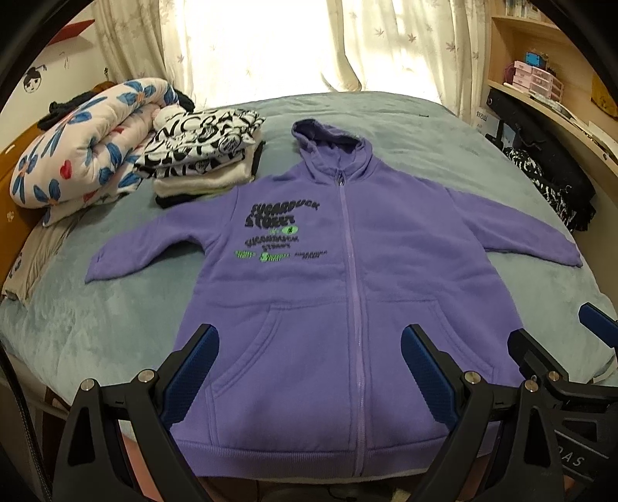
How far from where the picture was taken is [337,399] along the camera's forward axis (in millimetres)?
210

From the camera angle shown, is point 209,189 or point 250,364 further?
point 209,189

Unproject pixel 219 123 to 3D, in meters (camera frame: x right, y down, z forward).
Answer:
(-0.226, -0.357, 0.508)

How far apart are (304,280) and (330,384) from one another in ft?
0.503

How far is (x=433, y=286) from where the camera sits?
0.305 m

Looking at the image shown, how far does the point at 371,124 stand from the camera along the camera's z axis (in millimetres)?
711

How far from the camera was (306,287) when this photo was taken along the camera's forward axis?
0.327m

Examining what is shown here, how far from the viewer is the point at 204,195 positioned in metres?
0.536

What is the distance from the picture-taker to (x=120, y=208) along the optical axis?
570 mm

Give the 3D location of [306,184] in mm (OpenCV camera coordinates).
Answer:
(-1, -166, 494)

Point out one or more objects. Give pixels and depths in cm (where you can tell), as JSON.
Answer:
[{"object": "purple zip hoodie", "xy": [347, 293], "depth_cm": 31.4}, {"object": "rolled floral quilt", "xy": [80, 142]}, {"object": "grey-blue bed", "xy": [96, 320]}]

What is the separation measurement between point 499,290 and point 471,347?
0.377 feet

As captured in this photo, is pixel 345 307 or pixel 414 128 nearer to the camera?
pixel 345 307

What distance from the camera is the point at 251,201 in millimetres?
472

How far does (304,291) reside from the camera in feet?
1.058

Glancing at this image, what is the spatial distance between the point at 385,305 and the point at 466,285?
0.453 ft

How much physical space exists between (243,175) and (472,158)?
678mm

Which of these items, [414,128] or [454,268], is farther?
[414,128]
